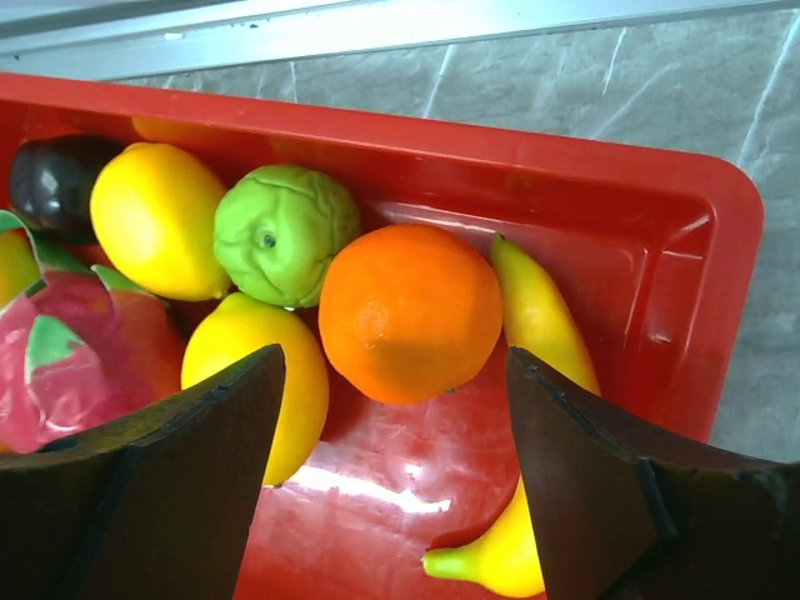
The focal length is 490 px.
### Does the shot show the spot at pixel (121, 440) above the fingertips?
no

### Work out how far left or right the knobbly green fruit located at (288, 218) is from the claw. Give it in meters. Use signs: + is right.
-0.045

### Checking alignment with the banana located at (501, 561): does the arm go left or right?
right

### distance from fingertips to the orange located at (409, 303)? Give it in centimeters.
3.3

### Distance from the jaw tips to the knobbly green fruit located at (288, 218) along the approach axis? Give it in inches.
2.9

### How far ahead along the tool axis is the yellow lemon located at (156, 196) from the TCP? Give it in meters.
0.100

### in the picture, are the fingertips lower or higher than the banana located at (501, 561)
higher

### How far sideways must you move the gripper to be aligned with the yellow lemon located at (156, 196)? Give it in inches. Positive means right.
-4.5

